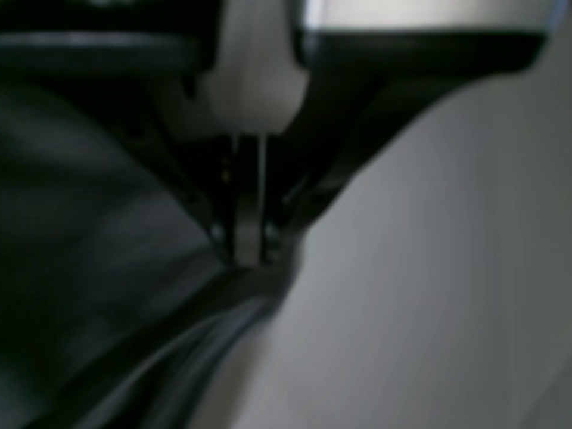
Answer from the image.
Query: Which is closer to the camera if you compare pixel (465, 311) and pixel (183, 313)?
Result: pixel (183, 313)
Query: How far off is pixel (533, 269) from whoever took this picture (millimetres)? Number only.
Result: 286
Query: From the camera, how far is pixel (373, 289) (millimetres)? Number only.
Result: 225
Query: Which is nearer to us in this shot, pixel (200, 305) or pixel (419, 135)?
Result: pixel (200, 305)
